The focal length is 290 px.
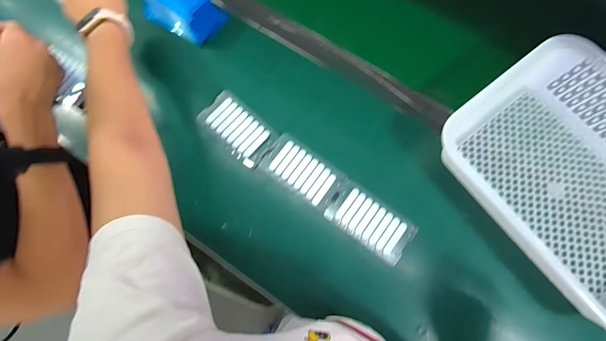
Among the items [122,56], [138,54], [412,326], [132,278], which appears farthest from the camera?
[138,54]

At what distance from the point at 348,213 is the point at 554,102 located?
38.0 centimetres

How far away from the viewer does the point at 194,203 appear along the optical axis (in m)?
0.452

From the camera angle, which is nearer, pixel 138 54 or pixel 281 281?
pixel 281 281

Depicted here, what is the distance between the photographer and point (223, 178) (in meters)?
0.454

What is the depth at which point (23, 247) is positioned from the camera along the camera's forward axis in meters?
0.373

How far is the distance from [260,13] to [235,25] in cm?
5.0

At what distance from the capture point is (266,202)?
441 mm

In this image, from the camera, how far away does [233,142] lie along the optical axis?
0.456 m

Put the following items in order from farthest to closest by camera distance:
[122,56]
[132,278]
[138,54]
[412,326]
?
[138,54]
[412,326]
[122,56]
[132,278]

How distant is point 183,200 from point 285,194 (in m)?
0.159

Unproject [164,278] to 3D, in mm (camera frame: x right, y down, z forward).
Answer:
(-96, 75, 202)

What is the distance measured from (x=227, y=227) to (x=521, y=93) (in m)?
0.515

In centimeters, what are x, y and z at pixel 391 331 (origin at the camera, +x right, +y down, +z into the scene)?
(12.2, 22.3, 40.4)

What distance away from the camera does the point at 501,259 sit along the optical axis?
420mm

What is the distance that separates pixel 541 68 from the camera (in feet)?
1.462

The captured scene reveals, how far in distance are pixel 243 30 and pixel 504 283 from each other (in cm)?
57.7

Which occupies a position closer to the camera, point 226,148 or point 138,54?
point 226,148

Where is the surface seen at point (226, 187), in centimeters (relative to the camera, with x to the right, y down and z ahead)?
(-11.8, 2.7, 45.2)

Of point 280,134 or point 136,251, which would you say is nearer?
point 136,251

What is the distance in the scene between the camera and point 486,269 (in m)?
0.433

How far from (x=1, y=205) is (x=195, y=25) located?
422mm

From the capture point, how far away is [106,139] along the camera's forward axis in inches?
11.03
